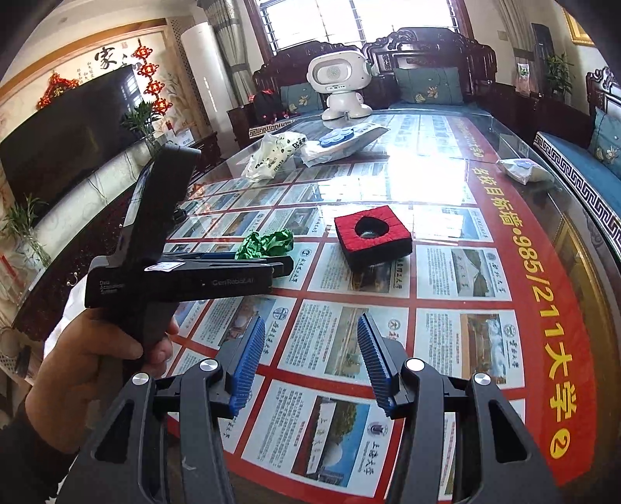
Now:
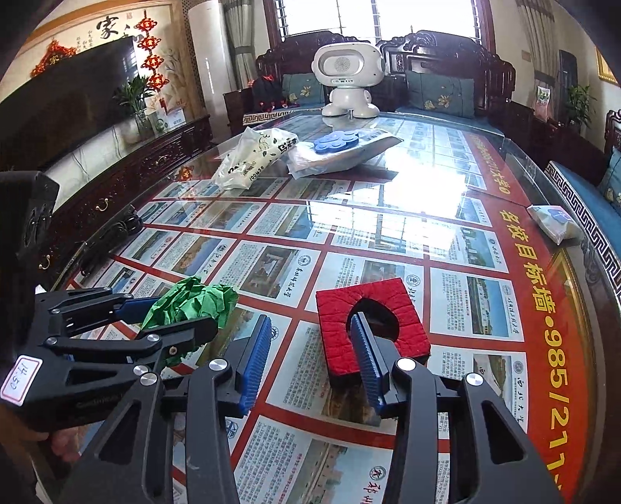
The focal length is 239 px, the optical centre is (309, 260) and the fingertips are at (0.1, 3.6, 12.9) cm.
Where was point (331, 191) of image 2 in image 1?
[337, 172]
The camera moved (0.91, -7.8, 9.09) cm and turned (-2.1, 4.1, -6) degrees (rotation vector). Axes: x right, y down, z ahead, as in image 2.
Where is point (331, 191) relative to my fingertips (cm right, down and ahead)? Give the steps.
Same point in image 1: (337, 172)
Lens distortion: too large to triangulate
Depth ≈ 33.5 cm
Right of the camera ≈ 3.2 cm
Down from the camera ≈ -10.0 cm
From the fingertips = (right, down, depth) - fingertips = (3.2, -10.0, 33.5) - (0.1, 3.6, 12.9) = (3.1, -13.6, 20.6) cm
Is that point where the fingertips would close? no
